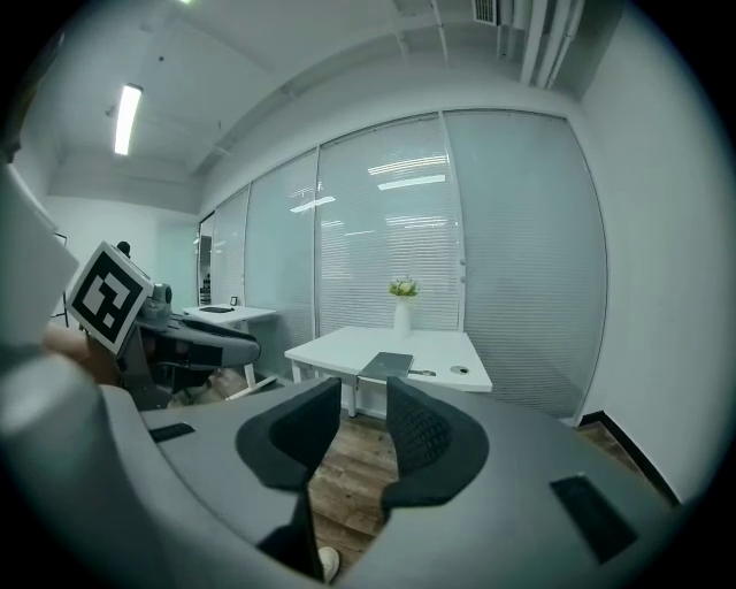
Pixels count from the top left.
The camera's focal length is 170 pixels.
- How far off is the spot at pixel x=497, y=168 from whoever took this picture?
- 829 millimeters.
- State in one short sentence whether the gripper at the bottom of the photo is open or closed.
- The gripper is open, with a gap between its two jaws.
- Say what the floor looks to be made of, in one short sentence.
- The floor looks to be made of wood or wood-effect planks.
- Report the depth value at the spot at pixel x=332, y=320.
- 1304 millimeters.
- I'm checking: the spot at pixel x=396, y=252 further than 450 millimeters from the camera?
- Yes.
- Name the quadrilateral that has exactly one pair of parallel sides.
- A trapezoid (or trapezium)
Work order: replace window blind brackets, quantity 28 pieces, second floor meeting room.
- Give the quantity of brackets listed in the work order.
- 28 pieces
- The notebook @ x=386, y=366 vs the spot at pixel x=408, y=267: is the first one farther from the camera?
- No.
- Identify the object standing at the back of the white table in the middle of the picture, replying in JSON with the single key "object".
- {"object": "white vase with flowers"}
